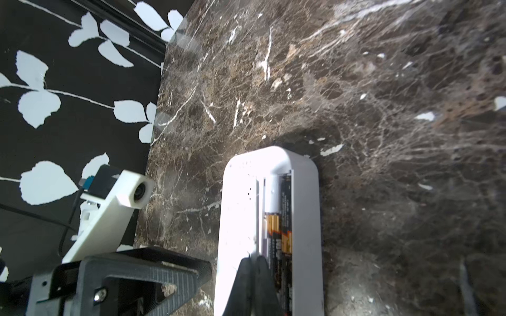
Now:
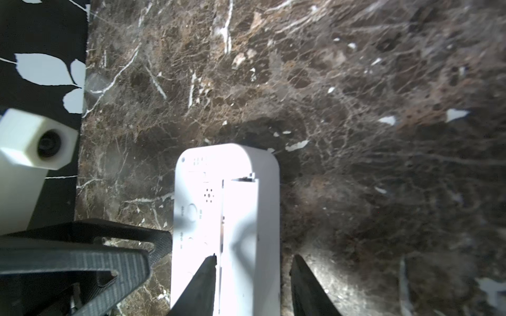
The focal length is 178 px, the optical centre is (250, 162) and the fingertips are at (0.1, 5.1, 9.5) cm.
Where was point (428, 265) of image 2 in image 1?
[497, 269]
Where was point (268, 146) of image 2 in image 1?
[304, 153]
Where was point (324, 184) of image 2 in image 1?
[361, 185]
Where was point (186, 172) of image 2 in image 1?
[232, 176]
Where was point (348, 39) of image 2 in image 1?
[377, 50]
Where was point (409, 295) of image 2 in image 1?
[476, 307]
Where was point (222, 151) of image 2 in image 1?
[264, 153]
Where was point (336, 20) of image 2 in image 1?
[364, 37]
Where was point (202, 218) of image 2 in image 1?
[243, 216]
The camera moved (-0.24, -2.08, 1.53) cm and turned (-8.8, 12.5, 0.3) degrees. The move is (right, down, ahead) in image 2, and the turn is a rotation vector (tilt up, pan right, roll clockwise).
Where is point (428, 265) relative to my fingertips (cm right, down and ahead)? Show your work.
Match in image 1: (497, 269)
Lens distortion: small
With the camera's turn undone = (497, 269) rotated by (8.8, -12.5, -0.3) degrees = (399, 216)
Shift in y = 216 - 265 = -49 px
Pixels from centre = 216 - 162 = 54 px
Depth = (focal length * move down - pixels from centre * move ahead) / shift = (178 * (-2.08) - 54 * 1.53) / (-49) = (-370.24 - 82.62) / (-49) = -452.86 / (-49) = 9.2 cm
Right of the camera: about 9.3 cm
Down from the camera: about 5.0 cm
From the fingertips = (right, down, depth) - fingertips = (9.3, 5.0, 9.2) - (0.1, 5.1, 9.5) = (9.2, -0.1, -0.3) cm
Between the fingers? no
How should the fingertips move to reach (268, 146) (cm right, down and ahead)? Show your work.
Match in image 1: (304, 153)
Lens distortion: small
With the camera's turn undone = (304, 153) rotated by (8.8, -12.5, -0.3) degrees = (264, 126)
Shift in y = 126 - 146 = -20 px
Pixels from centre = 126 - 162 = -36 px
Depth = (focal length * move down - pixels from centre * move ahead) / shift = (178 * (-2.08) - (-36) * 1.53) / (-20) = (-370.24 - (-55.08)) / (-20) = -315.16 / (-20) = 15.8 cm
Right of the camera = (x - centre x) * depth / focal length = (268 - 250) * 15.8 / 178 = 1.6 cm
Down from the camera = (y - centre y) * depth / focal length = (146 - 162) * 15.8 / 178 = -1.4 cm
From the fingertips = (right, down, depth) - fingertips = (1.6, -1.4, 15.8) - (0.1, 5.1, 9.5) = (1.5, -6.5, 6.3) cm
Between the fingers? no
